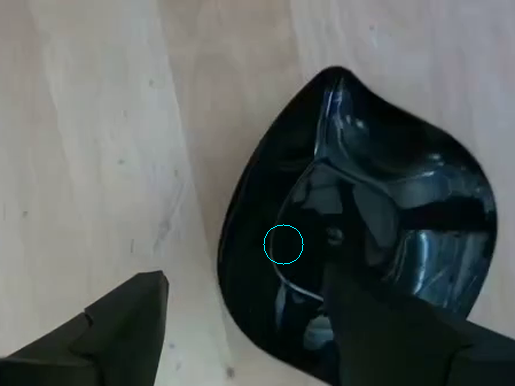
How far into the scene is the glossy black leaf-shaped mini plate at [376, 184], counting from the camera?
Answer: 112 mm
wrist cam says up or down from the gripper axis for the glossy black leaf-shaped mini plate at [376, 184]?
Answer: up
